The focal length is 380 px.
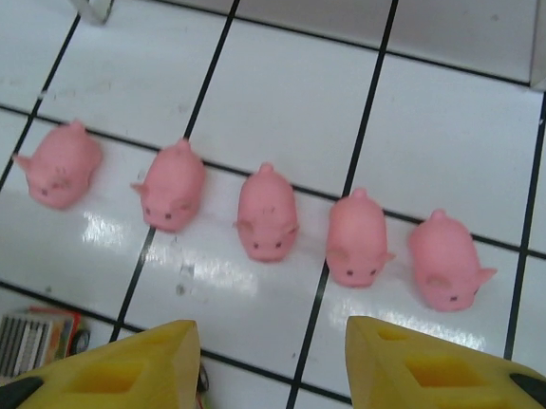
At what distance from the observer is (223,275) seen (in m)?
0.206

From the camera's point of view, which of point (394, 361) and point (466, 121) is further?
point (466, 121)

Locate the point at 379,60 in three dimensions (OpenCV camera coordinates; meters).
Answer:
(0.066, -0.090, 0.233)

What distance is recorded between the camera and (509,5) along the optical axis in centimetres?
23.9

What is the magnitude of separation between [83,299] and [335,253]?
0.141 metres

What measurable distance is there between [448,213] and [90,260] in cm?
20.4

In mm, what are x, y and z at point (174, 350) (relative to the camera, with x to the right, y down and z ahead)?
(-20, 29, 74)

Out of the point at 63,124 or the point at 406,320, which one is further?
the point at 63,124

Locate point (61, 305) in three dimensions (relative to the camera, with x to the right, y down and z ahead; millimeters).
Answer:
(-118, 56, 205)

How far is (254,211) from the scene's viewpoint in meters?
0.189

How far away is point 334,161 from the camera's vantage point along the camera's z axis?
0.219 meters

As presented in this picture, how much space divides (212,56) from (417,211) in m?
0.156

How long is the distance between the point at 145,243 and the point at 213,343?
0.067 meters

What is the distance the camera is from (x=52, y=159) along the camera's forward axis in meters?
0.196

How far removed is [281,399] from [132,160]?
0.516 ft

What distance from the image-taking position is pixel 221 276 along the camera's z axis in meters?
0.206

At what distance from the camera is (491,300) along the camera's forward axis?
201 millimetres

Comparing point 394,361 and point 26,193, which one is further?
point 26,193

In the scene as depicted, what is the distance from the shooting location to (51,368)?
0.218ft

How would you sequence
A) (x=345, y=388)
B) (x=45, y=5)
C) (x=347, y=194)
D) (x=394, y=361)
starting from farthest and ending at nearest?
1. (x=45, y=5)
2. (x=347, y=194)
3. (x=345, y=388)
4. (x=394, y=361)

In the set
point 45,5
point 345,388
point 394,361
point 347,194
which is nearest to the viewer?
point 394,361

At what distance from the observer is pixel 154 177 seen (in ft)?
0.635

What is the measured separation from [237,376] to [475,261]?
0.132 m
